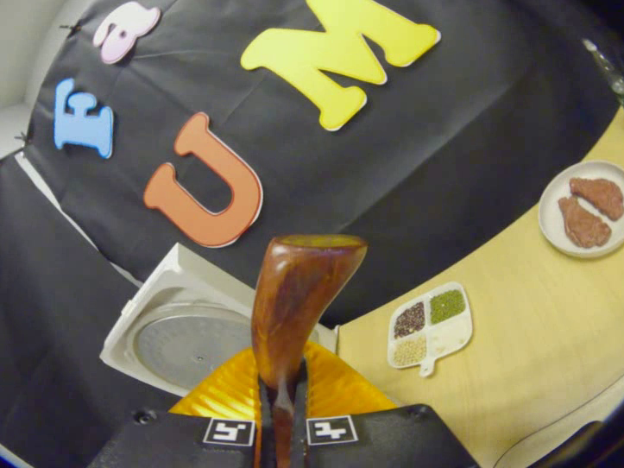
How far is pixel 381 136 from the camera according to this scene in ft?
1.65

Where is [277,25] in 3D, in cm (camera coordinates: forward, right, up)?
(42.1, -5.3, 50.0)

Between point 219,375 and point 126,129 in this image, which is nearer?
point 219,375

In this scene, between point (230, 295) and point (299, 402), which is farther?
point (230, 295)

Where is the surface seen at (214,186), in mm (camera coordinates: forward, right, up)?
(601, -222, 126)

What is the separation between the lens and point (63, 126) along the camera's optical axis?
54.7cm

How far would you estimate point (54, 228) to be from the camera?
598 mm

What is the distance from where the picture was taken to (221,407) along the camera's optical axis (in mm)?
72

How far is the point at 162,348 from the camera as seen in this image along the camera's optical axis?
21.1 centimetres

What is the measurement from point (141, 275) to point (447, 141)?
0.89 meters

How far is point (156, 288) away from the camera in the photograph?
0.578 feet

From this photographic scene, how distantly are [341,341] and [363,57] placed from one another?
689 mm

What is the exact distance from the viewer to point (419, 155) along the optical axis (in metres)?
0.50

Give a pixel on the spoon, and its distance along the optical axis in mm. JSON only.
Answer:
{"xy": [298, 295], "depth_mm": 82}

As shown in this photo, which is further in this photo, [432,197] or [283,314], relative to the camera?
[432,197]

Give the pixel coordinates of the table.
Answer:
(552, 347)

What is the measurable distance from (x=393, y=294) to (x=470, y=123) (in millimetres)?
473

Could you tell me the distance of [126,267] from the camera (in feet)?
2.32

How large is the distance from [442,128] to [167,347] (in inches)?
23.10
